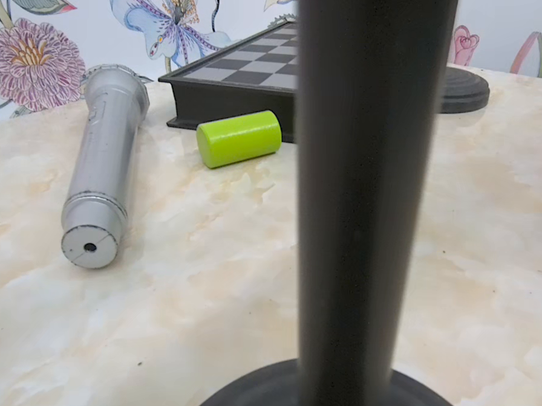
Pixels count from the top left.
length (the green cylinder at (242, 138)) ... 0.063 m
the green cylinder at (242, 138) camera range ... 0.304 m
